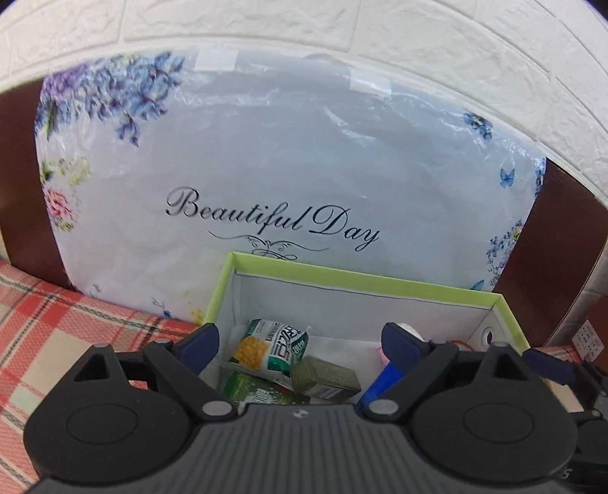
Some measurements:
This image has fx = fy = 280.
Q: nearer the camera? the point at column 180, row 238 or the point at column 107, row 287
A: The point at column 180, row 238
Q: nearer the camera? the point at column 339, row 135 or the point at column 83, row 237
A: The point at column 339, row 135
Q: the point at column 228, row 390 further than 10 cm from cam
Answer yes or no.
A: Yes
